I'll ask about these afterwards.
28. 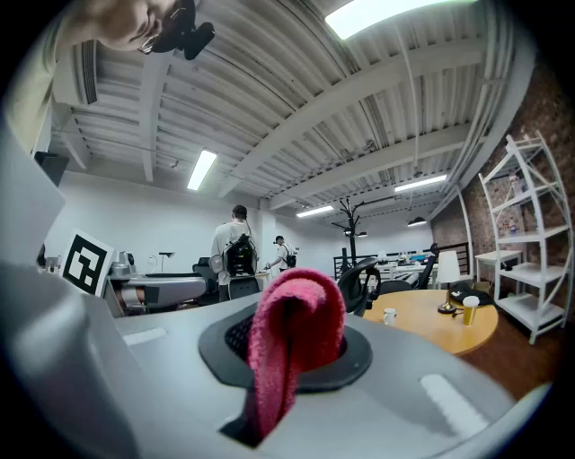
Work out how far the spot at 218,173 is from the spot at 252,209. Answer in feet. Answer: About 4.4 feet apart.
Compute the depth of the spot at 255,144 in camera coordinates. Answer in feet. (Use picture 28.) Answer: About 6.4 feet.
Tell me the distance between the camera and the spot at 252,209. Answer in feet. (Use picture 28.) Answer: Its depth is about 12.1 feet.
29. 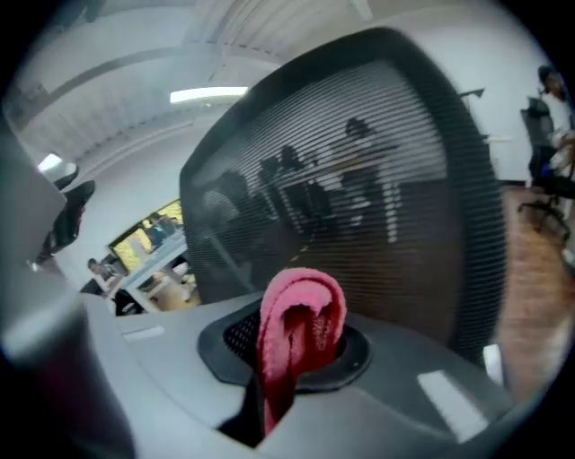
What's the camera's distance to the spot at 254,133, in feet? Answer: Maybe 0.5 feet.
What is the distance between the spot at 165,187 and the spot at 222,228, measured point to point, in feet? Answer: 10.4 feet or so.
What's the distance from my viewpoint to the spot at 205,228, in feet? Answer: 0.8 feet from the camera.
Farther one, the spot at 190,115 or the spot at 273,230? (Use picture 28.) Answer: I'd go with the spot at 273,230.
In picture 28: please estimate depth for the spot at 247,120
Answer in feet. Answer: Close to 4.9 feet.
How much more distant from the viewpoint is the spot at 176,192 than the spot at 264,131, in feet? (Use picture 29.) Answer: The spot at 176,192 is farther by 7.1 feet.
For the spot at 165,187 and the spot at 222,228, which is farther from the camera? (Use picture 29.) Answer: The spot at 165,187 is the farther one.
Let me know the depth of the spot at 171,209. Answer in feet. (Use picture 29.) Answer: About 7.5 feet.
